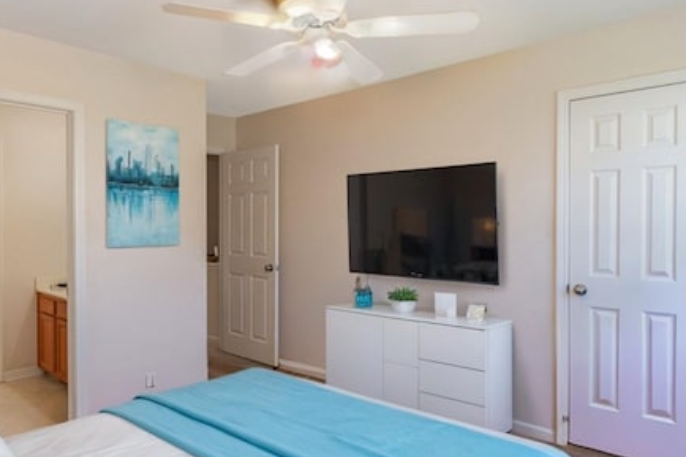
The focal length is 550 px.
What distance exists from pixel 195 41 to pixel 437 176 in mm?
1776

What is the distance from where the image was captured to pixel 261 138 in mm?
5221

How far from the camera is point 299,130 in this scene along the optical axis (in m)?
4.86

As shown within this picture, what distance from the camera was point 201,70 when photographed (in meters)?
3.84

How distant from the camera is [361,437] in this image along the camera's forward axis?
1.84 m

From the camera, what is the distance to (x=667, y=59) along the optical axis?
304cm

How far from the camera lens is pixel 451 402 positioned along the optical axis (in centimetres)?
343

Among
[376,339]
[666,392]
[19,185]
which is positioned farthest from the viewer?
[19,185]

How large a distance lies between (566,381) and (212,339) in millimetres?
3677

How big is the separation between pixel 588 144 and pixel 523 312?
107 cm

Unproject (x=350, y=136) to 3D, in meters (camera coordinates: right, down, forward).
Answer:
(0.05, -0.74, 4.49)

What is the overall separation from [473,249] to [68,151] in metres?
2.64

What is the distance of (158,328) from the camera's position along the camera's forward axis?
377cm

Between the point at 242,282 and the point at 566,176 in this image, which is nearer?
the point at 566,176

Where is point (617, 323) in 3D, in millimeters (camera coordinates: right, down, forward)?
(1509, 528, 3201)

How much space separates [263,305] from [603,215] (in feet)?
9.90

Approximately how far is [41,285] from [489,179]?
3.83 metres

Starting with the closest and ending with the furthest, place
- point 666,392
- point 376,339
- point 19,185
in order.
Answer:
1. point 666,392
2. point 376,339
3. point 19,185

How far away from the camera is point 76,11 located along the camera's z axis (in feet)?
9.13

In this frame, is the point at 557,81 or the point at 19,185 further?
the point at 19,185

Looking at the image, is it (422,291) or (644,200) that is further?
(422,291)

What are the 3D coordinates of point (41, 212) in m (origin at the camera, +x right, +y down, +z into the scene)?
(-2.68, -0.14, 4.74)

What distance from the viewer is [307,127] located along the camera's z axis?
480cm
